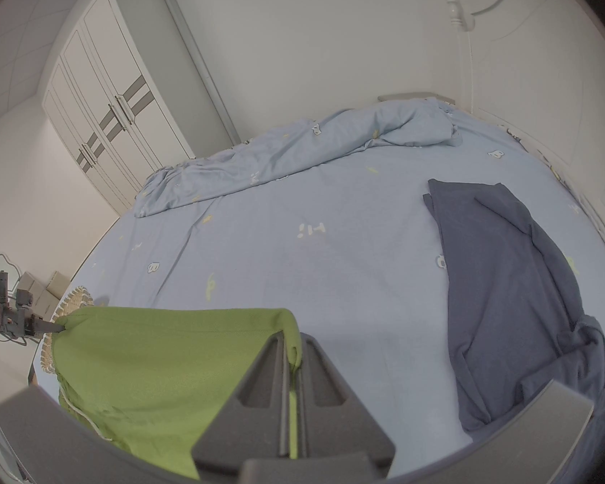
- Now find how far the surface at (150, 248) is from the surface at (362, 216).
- That's roughly 574 millimetres.
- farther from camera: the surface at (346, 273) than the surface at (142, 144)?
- no
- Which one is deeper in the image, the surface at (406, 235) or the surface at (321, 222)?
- It's the surface at (321, 222).
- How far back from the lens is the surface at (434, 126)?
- Looks like 407 millimetres.
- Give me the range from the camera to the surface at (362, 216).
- Somewhere near 312 millimetres.
